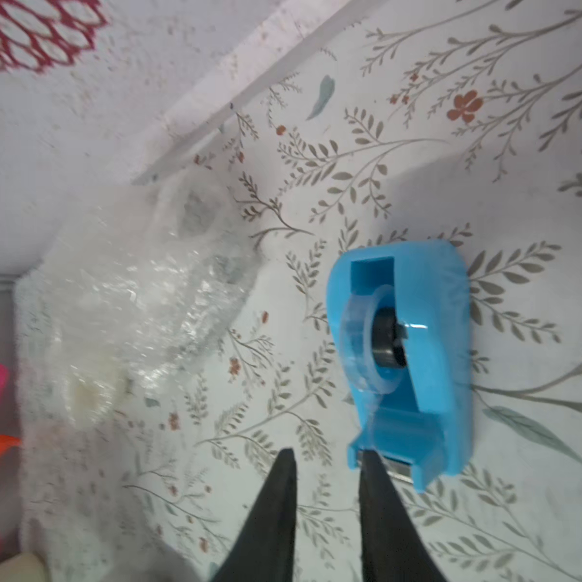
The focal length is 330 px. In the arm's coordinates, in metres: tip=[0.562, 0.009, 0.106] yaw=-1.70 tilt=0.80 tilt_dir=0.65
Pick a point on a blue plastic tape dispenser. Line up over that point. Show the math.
Blue plastic tape dispenser: at (397, 287)
Spot straight below the gripper: (411, 415)
Gap right in the picture ~ 0.003 m
Gap up in the picture ~ 0.052 m
Picture right, in the arm's axes = (cos(yaw), sin(yaw)) = (cos(-1.70), sin(-1.70)) = (-0.129, -0.992)
Picture up, in the arm's axes = (-sin(yaw), cos(yaw)) = (0.992, -0.129)
Move = gap right * picture right + gap up * picture up = 0.003 * (-0.129, -0.992) + 0.052 * (0.992, -0.129) = (0.051, -0.010) m
Goal = tip + move = (0.562, 0.009) + (0.051, -0.010) = (0.613, -0.001) m
Distance to move = sqrt(0.051**2 + (-0.010)**2) = 0.052 m
Lined up already (within 0.02 m)? 0.052 >= 0.02, so no
